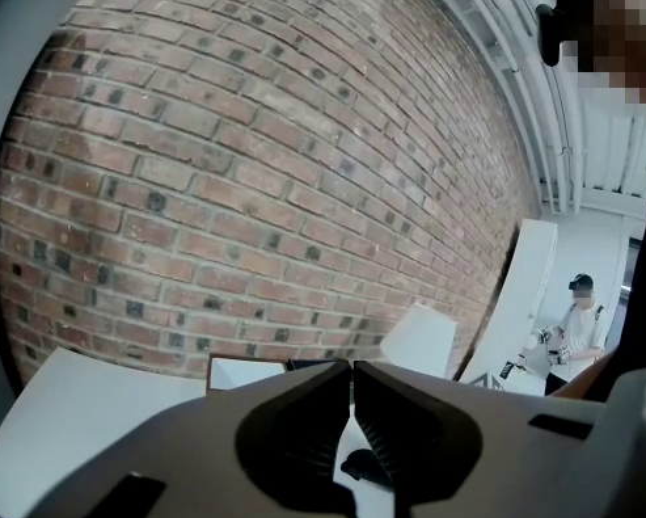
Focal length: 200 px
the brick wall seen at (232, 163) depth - 38 cm
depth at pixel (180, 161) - 34 cm
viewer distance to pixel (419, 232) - 66 cm
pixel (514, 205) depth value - 105 cm
